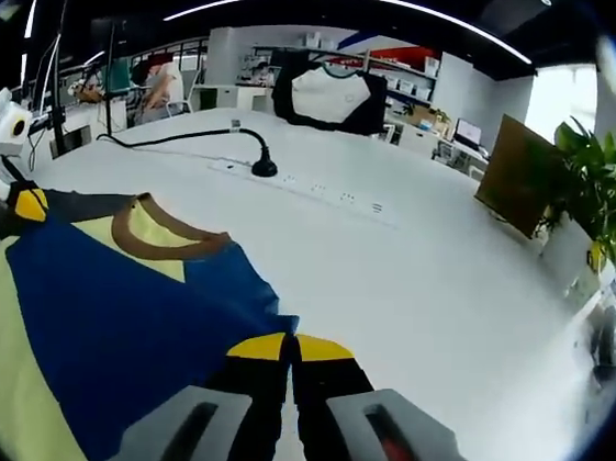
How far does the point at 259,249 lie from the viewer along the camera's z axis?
19.8 cm

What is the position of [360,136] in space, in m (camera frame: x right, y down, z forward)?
(0.186, -0.323, 0.742)

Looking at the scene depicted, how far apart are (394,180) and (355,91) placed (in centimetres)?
58.0

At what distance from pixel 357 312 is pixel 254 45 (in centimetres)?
618.0

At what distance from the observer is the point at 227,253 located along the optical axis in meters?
0.177

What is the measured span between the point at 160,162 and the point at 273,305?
1.040 ft

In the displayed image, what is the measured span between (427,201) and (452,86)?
189.95 inches

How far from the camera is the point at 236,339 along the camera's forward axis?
11.9cm

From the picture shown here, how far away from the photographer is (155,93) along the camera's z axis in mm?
1455

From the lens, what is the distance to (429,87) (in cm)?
348.3

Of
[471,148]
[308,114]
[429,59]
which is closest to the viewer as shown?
[308,114]

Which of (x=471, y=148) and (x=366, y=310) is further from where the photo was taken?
(x=471, y=148)

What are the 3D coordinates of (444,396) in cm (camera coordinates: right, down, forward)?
(9.7, 11.4, 10.8)

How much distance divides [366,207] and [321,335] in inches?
7.87

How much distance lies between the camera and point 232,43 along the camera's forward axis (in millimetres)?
4216

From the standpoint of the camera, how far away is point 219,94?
9.161 feet

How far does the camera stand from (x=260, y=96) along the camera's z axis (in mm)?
3235

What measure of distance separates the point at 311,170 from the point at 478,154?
2760 millimetres

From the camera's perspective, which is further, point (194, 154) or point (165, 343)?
point (194, 154)

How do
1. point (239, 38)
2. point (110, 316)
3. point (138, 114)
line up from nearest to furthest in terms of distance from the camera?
1. point (110, 316)
2. point (138, 114)
3. point (239, 38)

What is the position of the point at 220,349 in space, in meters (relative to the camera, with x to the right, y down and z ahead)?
(-0.048, 0.068, 0.112)

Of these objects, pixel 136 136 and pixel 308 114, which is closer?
pixel 136 136

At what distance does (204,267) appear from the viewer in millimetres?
160
